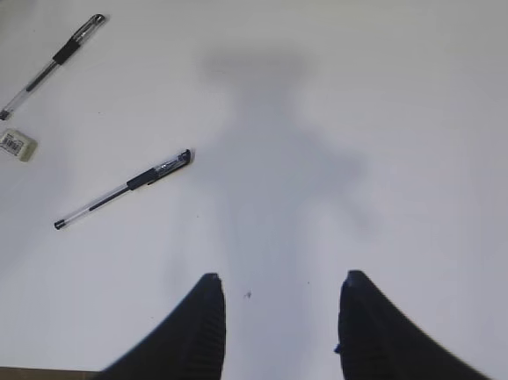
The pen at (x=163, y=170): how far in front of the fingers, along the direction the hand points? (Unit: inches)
11.6 in
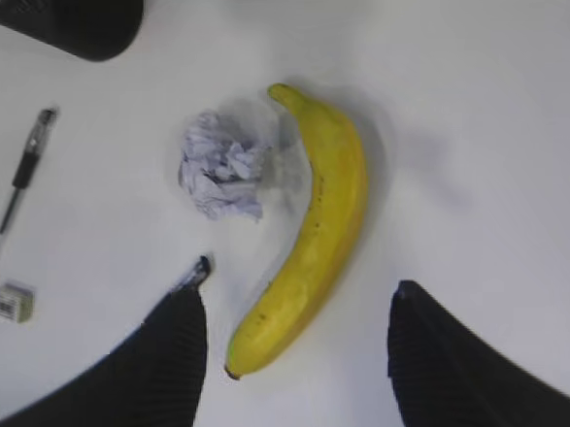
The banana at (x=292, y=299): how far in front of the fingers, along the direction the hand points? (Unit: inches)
5.4 in
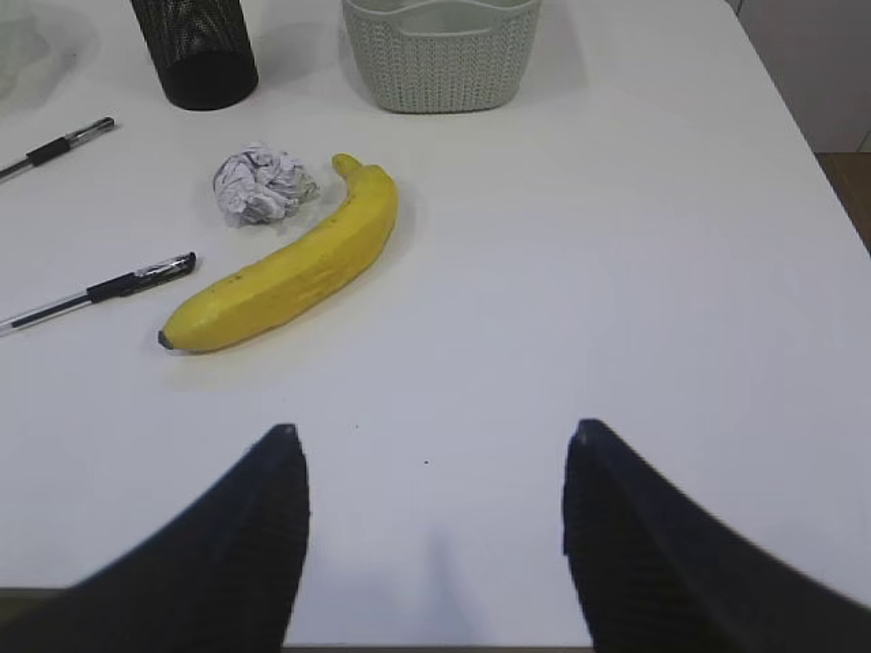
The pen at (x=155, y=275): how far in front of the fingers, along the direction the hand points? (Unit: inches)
12.0 in
